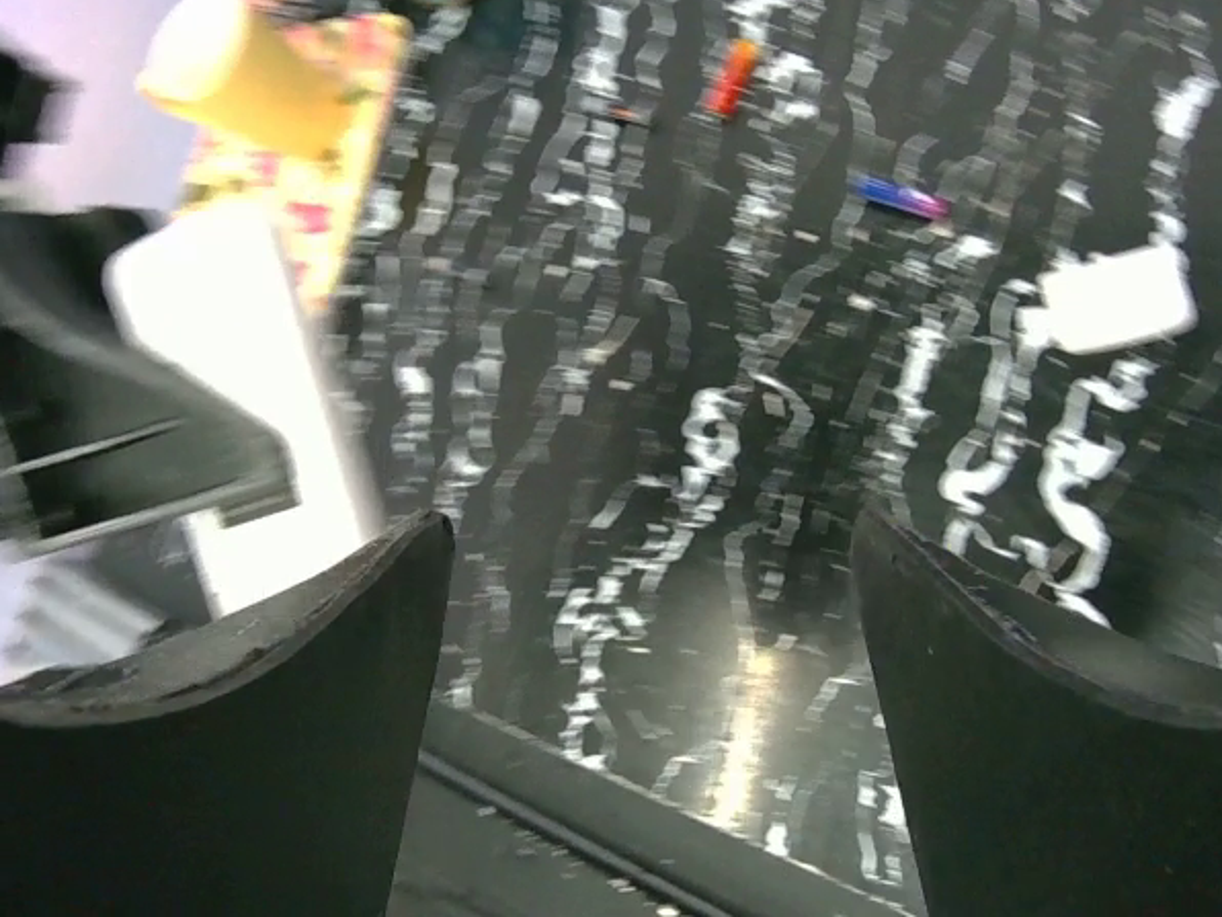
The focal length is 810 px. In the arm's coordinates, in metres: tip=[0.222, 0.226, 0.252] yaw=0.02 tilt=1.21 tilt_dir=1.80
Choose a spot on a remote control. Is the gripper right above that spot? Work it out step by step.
Remote control: pixel (271, 368)
Going straight down, the gripper lands at: (931, 609)
Error right in the image ≈ -0.110 m
Error up in the image ≈ 0.052 m
Image right, in the arm's axes = (cos(yaw), sin(yaw)) = (cos(0.02), sin(0.02)) = (1.000, 0.020)
Image up, in the arm's axes = (-sin(yaw), cos(yaw)) = (-0.020, 1.000)
Move = error right × image right + error up × image up = -0.110 × (1.000, 0.020) + 0.052 × (-0.020, 1.000) = (-0.111, 0.050) m
Target = tip + move = (0.222, 0.226) + (-0.111, 0.050) = (0.111, 0.276) m
Distance to move = √((-0.111)² + 0.050²) = 0.122 m
Lined up (within 0.02 m)? 0.122 ≥ 0.02, so no
